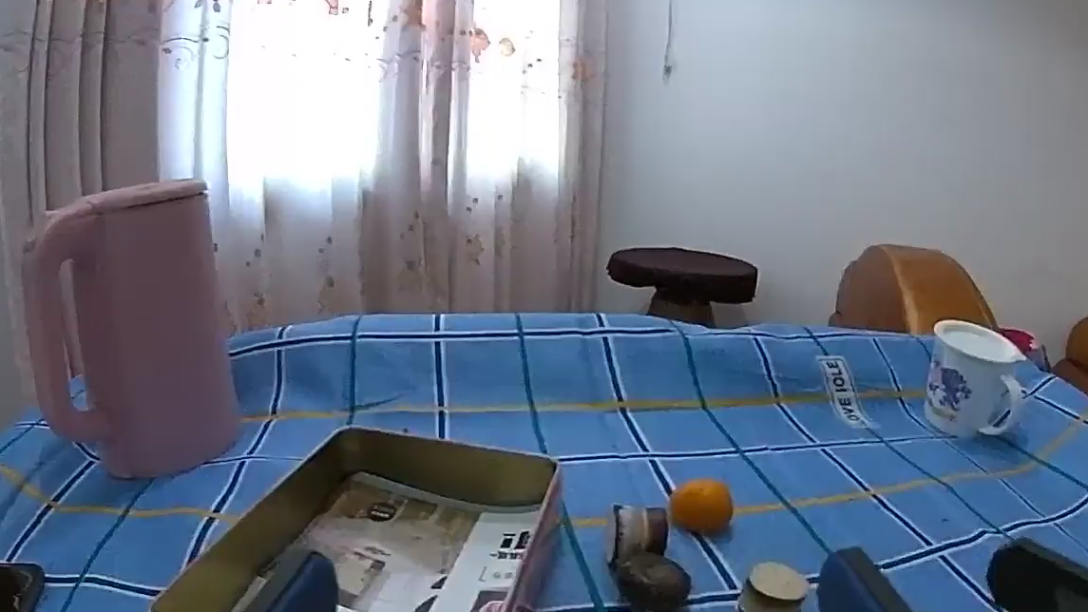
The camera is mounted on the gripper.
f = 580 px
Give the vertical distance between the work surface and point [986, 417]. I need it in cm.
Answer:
2.5
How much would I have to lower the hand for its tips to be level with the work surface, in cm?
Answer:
13.3
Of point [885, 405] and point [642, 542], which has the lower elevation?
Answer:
point [885, 405]
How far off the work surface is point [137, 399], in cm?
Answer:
5.8
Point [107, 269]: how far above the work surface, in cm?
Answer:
15.6
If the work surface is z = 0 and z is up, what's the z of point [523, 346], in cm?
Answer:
4.2
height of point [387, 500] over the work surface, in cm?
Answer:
0.0
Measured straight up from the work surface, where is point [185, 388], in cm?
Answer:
5.6
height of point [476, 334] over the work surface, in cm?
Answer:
4.9
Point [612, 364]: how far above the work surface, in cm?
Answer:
3.0
